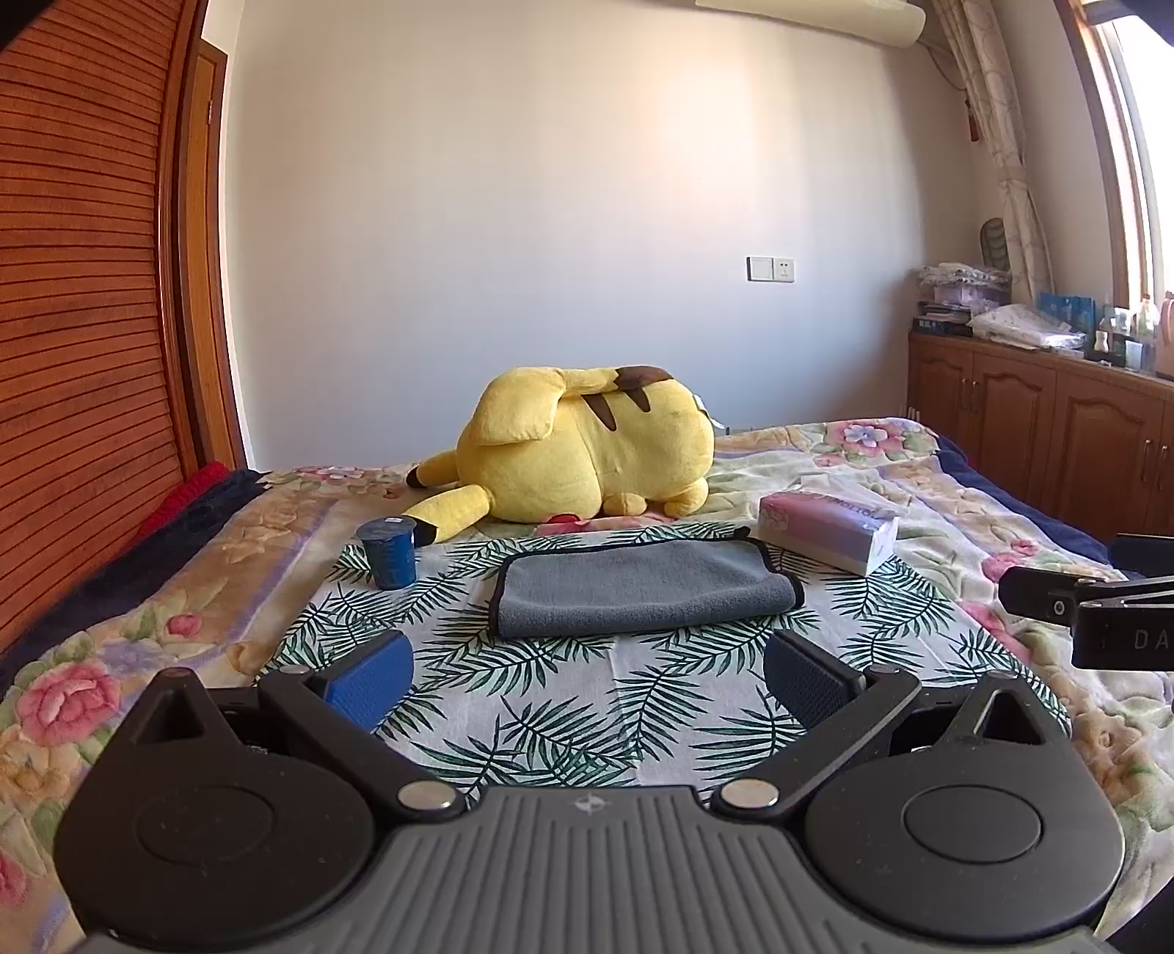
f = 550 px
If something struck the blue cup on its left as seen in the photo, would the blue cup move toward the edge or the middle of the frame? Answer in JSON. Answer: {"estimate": "the middle"}
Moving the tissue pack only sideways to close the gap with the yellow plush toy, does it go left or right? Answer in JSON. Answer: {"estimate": "left"}
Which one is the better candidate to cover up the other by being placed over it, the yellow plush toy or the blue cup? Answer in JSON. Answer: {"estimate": "the yellow plush toy"}
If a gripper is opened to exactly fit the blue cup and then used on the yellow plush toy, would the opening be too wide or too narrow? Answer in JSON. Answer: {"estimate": "too narrow"}
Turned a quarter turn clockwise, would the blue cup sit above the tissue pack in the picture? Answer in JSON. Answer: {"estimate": "yes"}
